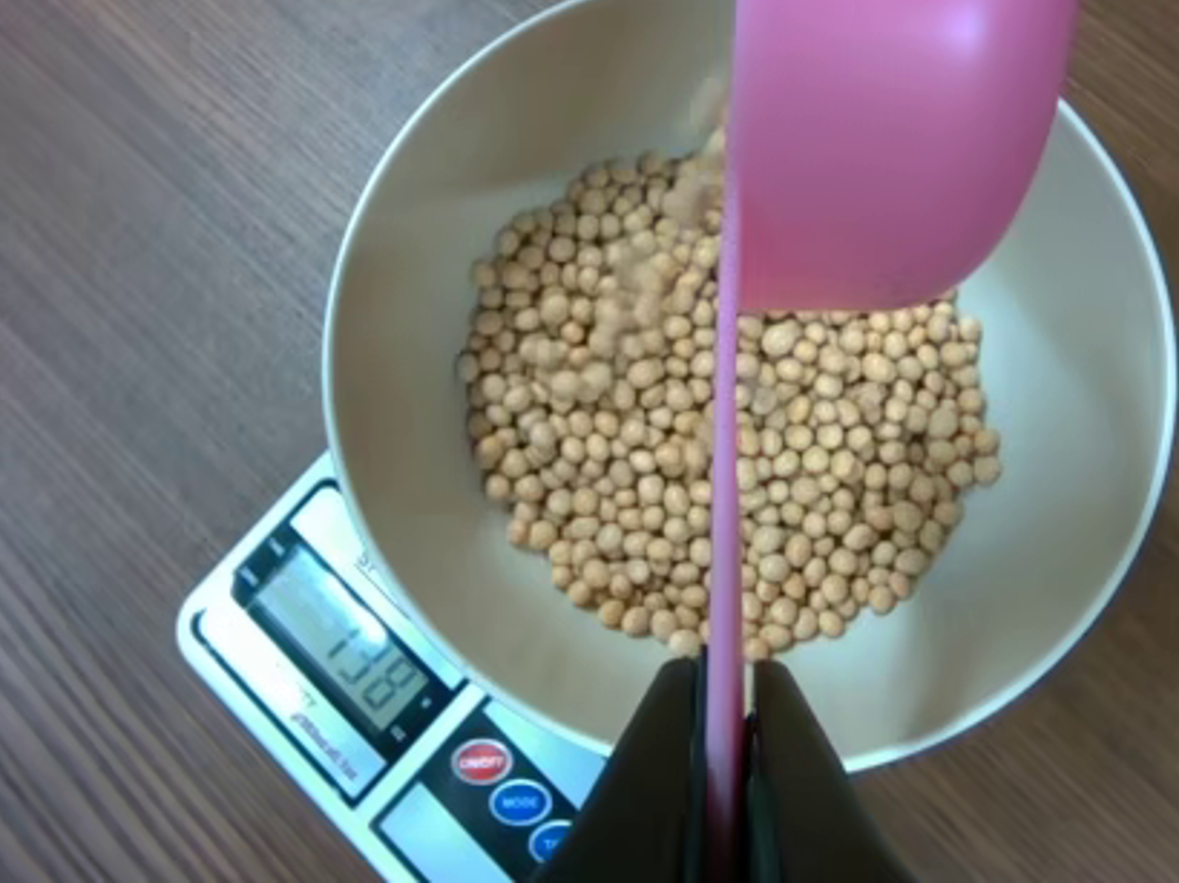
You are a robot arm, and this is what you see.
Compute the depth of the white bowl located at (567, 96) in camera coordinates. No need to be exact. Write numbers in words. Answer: twenty-two centimetres
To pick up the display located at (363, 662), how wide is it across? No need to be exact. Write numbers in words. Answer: two centimetres
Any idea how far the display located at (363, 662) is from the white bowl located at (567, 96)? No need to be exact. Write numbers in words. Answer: sixteen centimetres
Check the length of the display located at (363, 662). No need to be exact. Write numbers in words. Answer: five centimetres
